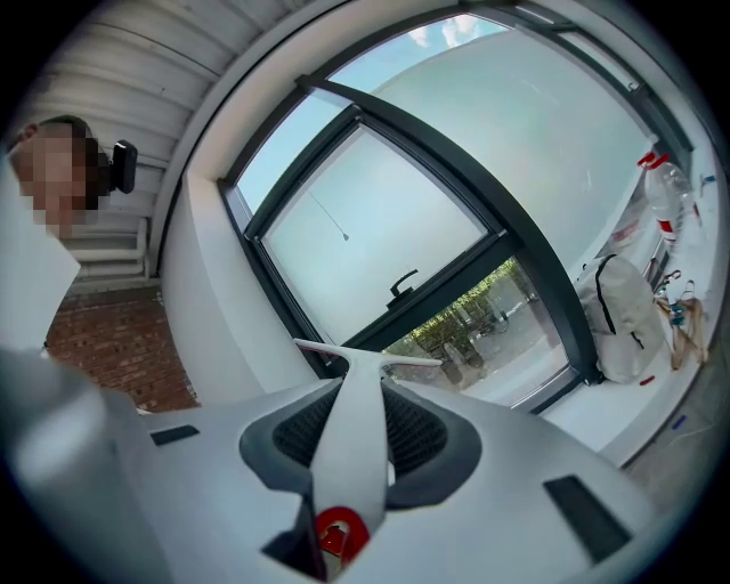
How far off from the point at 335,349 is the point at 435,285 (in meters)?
0.493

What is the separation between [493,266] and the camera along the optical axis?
1.593ft

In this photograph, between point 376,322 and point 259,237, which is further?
point 259,237

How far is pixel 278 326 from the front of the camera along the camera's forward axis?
719 mm

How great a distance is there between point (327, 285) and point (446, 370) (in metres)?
0.639

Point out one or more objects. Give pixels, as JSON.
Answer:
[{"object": "squeegee handle", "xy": [355, 439]}]

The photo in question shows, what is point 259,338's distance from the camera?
0.608 m

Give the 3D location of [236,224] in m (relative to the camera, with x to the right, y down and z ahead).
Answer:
(-0.733, -0.398, 0.825)

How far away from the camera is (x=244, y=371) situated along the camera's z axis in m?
0.504

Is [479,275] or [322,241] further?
[322,241]

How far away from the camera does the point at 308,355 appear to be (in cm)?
71.5

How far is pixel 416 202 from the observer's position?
0.600 meters

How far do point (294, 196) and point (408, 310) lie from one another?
2.509 feet

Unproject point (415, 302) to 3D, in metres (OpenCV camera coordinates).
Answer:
(0.182, 0.035, 0.579)

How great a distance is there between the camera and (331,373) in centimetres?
71.2

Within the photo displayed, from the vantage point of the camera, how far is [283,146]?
0.813 m

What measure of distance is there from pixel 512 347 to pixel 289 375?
90.2 cm
